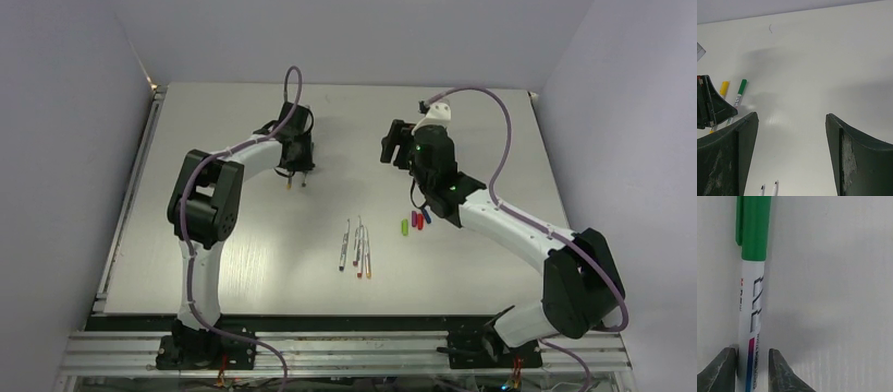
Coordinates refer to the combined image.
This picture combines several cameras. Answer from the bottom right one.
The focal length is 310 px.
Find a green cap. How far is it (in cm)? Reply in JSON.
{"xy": [757, 213], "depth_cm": 12.9}
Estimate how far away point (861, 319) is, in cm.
16.0
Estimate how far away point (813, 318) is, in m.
0.155
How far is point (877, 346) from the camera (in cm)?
16.7
